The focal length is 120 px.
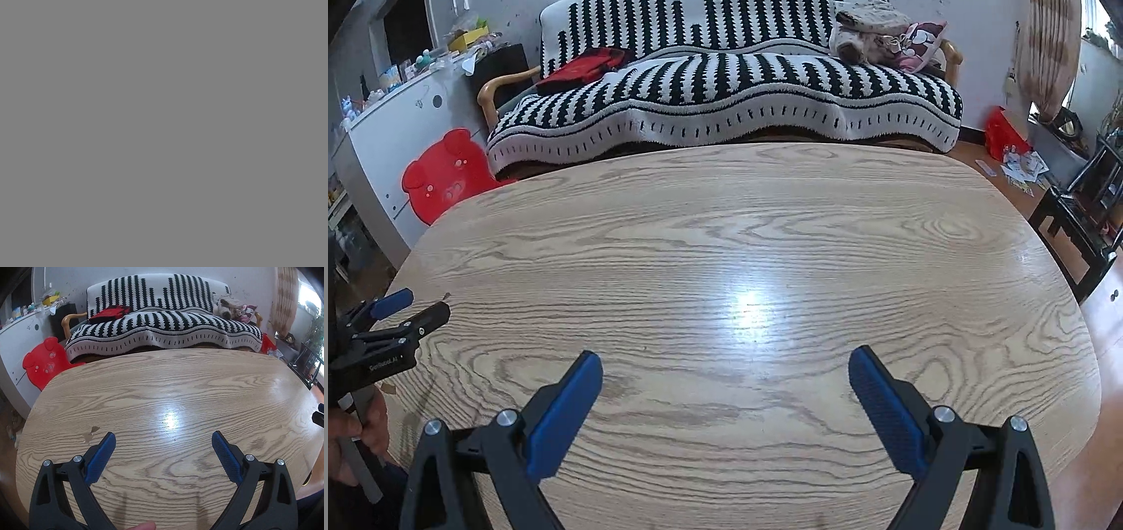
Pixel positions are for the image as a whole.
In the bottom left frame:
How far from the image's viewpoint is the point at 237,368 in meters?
0.340

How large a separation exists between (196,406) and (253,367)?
31.3cm

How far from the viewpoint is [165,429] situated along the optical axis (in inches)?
8.35

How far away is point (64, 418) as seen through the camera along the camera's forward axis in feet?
0.731

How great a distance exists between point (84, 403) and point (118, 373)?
0.126m

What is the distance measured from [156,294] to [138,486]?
1.364 m

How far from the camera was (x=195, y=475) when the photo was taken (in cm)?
15.4

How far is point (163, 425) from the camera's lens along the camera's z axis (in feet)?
0.710

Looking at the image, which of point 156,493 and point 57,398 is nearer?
point 156,493

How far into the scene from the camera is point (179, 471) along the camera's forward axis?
16.1cm

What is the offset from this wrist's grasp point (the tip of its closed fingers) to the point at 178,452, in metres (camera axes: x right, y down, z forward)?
(0.027, 0.050, 0.053)

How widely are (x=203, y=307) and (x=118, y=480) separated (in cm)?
143.8

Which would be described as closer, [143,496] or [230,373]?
[143,496]

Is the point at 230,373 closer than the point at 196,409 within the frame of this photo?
No

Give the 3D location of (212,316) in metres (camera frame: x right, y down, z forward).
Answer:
(0.398, -0.658, 0.786)

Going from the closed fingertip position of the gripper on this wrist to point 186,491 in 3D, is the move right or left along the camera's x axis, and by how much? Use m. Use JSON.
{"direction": "right", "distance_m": 0.034}

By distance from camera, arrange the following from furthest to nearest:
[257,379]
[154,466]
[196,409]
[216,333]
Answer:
1. [216,333]
2. [257,379]
3. [196,409]
4. [154,466]

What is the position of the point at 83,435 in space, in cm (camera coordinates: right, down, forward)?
(-15.4, 7.2, 20.0)

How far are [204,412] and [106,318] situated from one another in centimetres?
92.6

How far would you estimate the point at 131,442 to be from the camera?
19.5cm

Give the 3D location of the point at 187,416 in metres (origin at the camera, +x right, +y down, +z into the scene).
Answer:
(0.046, 0.034, 0.229)

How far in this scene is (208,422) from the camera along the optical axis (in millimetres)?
218

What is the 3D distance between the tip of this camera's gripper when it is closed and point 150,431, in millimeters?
84

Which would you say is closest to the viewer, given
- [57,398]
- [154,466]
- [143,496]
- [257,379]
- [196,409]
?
[143,496]

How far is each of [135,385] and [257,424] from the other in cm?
29.5

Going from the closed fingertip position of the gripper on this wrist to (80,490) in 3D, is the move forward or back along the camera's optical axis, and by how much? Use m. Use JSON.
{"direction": "back", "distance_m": 0.091}

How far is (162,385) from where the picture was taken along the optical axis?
29.0 centimetres
